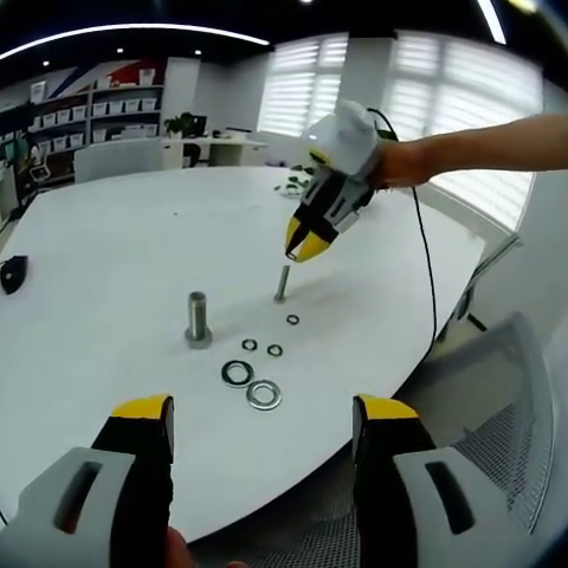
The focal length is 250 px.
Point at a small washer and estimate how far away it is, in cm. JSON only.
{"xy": [258, 385], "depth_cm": 25.7}
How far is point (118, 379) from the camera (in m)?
0.230
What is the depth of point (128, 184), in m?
0.822
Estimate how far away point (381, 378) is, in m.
0.279
